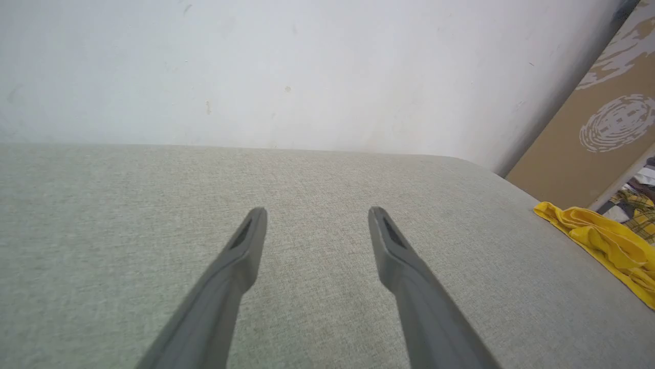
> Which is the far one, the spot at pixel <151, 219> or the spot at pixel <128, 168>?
Looks like the spot at pixel <128, 168>.
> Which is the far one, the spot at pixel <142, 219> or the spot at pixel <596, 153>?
Looks like the spot at pixel <596, 153>.
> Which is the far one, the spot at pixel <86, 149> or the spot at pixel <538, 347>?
Looks like the spot at pixel <86, 149>.
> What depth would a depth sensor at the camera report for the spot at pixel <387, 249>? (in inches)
Somewhere near 3.0 inches.
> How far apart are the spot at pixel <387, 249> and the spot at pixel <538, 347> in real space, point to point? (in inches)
Around 7.3 inches, point to point.
